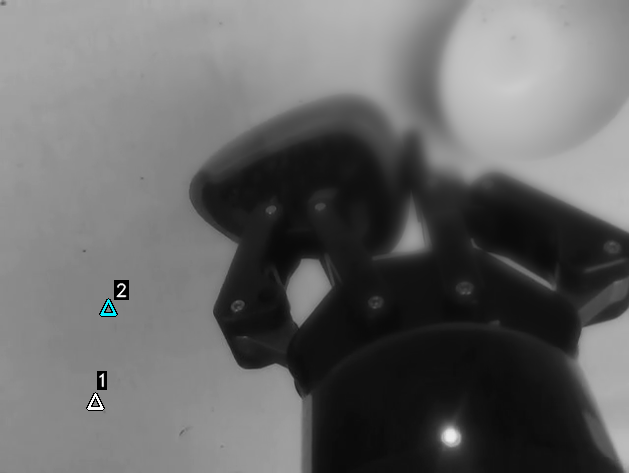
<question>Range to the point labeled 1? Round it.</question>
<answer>Estimated at 57 centimetres.</answer>
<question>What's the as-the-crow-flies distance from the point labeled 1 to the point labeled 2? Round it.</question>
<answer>Around 12 centimetres, point to point.</answer>
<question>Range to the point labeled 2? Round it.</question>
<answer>That's 51 centimetres.</answer>
